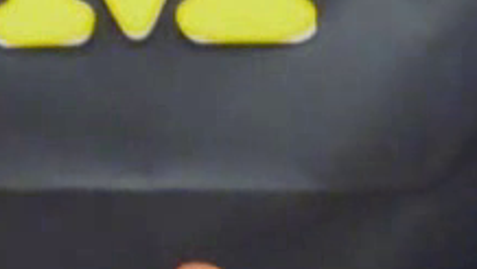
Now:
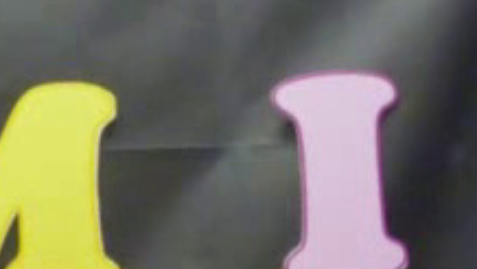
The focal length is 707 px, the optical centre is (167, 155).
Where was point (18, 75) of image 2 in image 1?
out of view
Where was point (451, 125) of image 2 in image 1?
out of view
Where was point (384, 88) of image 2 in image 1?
out of view
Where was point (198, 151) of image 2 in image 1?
out of view
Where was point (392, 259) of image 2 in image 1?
out of view
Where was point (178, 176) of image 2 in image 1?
out of view
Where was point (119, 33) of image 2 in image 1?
out of view
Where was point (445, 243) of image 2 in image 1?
out of view
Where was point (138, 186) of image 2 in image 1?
out of view
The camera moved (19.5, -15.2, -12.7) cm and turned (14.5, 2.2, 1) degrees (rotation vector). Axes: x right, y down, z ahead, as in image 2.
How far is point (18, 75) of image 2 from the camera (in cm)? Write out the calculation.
In image 1: out of view, so can't triangulate
Estimated depth ~ 91.9 cm
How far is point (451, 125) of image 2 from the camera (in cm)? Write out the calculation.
In image 1: out of view, so can't triangulate
Estimated depth ~ 90.5 cm
